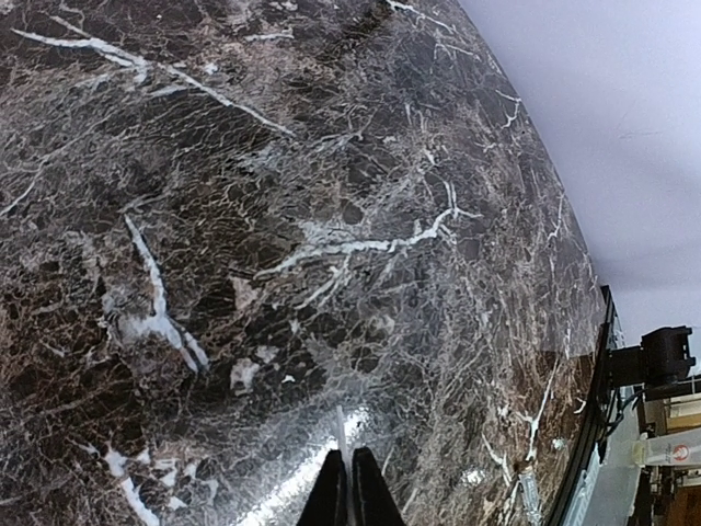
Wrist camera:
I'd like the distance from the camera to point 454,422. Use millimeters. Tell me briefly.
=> Point 454,422 sits 231 mm from the camera.
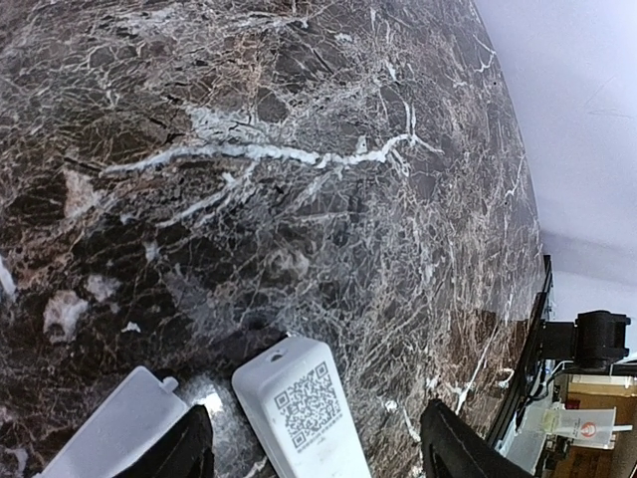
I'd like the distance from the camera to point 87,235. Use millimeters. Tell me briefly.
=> Point 87,235 sits 88 mm from the camera.
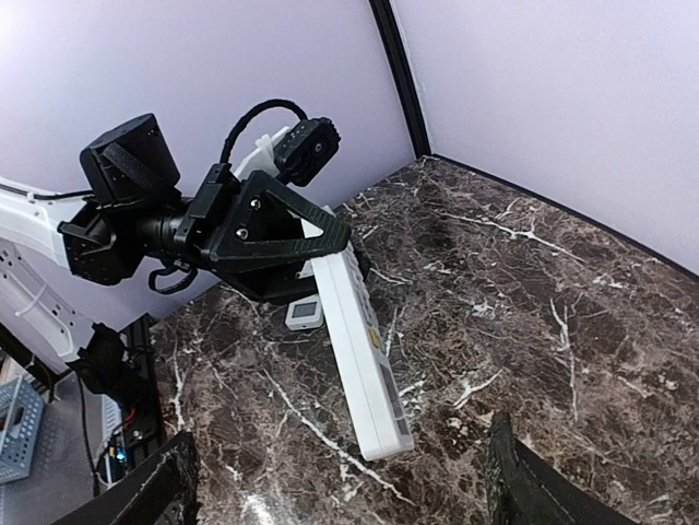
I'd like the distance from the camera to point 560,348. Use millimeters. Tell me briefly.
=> Point 560,348 sits 378 mm from the camera.
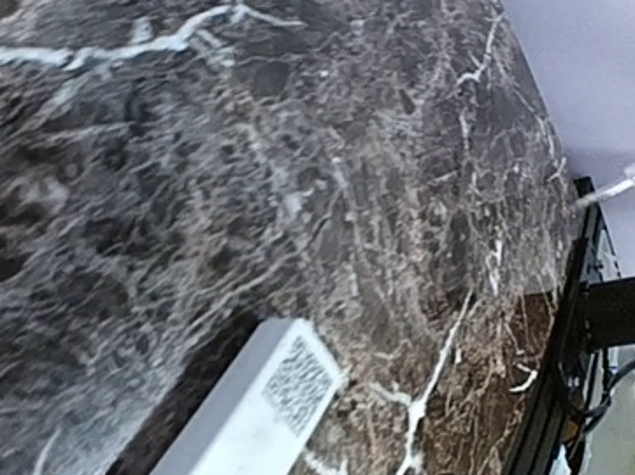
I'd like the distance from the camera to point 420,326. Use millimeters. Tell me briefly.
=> Point 420,326 sits 321 mm from the camera.
